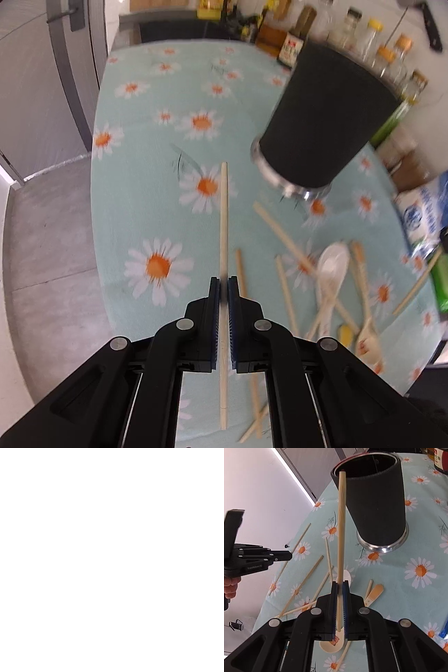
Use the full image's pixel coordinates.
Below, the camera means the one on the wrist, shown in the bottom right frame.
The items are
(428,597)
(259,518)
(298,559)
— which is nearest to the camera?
(428,597)

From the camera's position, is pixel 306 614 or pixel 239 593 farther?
pixel 239 593

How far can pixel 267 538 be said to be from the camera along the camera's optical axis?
4.566ft

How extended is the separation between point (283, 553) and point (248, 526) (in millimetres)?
1246

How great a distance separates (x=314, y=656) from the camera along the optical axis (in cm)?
21.3

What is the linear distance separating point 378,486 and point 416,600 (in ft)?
0.617

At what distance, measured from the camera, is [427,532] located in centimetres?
23.1

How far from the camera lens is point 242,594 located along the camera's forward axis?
118.2 centimetres

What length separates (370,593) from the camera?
225 mm

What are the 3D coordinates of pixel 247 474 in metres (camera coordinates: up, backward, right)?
(0.866, -0.937, -0.925)

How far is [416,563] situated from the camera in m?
0.219

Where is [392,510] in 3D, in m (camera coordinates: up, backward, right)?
(0.073, -0.179, 0.086)

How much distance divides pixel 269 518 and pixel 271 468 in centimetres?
61.2

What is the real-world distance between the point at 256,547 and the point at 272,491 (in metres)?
1.368

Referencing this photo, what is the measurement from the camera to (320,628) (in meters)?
0.071

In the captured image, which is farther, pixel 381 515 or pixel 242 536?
pixel 242 536

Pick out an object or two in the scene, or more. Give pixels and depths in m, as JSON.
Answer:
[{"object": "black utensil holder", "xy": [376, 499], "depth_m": 0.159}]

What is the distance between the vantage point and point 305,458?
111.7cm
